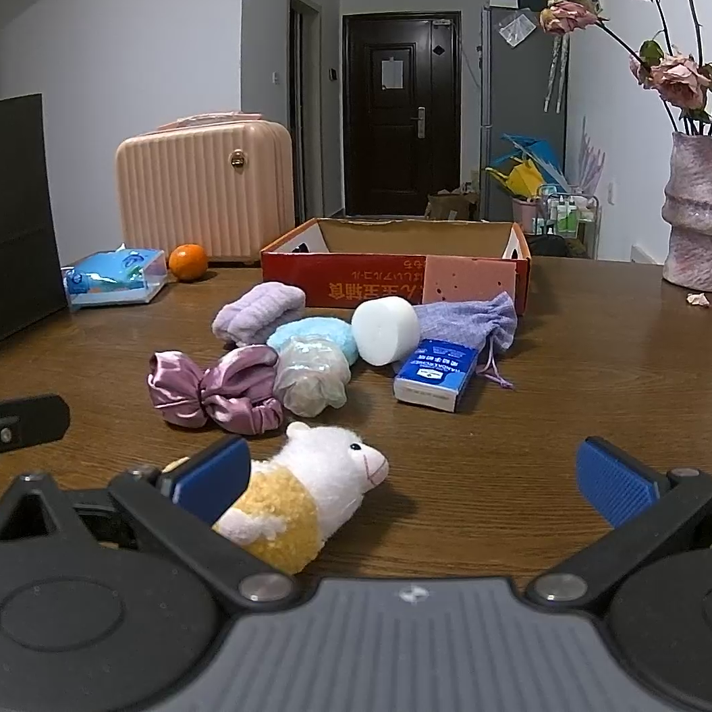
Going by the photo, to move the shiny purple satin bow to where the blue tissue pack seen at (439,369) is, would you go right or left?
right
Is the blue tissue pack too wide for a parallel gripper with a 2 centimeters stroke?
yes
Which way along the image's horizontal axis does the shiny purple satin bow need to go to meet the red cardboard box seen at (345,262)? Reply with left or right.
right
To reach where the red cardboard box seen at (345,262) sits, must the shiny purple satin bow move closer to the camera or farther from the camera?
farther
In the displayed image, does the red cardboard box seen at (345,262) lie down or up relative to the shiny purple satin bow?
up
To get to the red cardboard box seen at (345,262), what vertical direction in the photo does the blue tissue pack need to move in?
up
